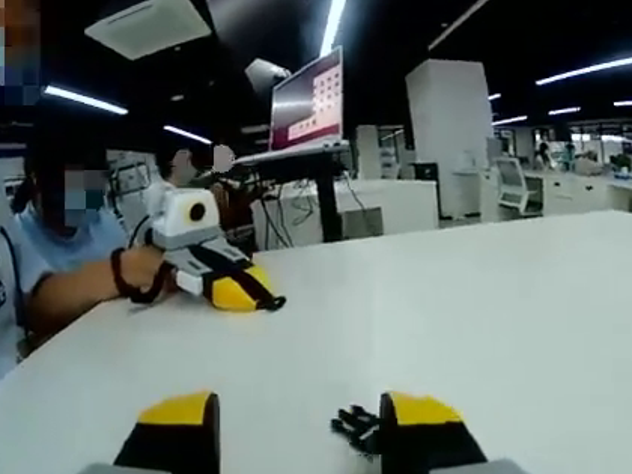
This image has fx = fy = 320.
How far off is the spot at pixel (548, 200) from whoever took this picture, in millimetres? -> It's about 2207mm away.
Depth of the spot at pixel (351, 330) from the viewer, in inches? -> The spot at pixel (351, 330) sits about 9.5in away.
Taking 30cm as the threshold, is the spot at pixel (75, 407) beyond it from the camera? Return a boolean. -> false
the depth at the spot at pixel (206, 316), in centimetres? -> I'd say 30.2cm.
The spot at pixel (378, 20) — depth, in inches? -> Around 119.7in.
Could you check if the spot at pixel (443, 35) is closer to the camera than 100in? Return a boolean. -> false
